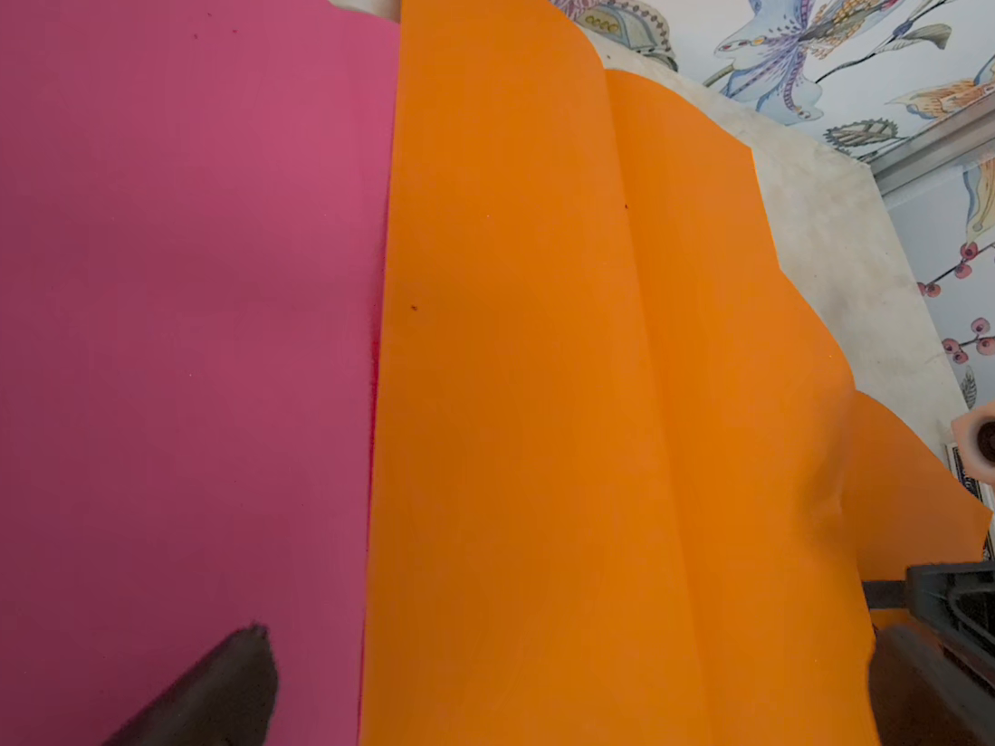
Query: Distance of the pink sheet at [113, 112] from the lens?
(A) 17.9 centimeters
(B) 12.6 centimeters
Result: (B)
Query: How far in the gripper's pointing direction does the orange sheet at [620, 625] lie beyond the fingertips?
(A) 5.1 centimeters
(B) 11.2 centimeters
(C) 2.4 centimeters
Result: (A)
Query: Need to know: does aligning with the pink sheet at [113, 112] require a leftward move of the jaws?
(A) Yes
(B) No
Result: (A)
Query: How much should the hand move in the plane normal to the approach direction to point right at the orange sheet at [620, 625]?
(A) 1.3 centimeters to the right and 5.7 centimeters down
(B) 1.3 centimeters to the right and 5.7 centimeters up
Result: (A)
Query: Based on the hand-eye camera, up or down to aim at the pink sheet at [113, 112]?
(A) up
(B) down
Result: (A)
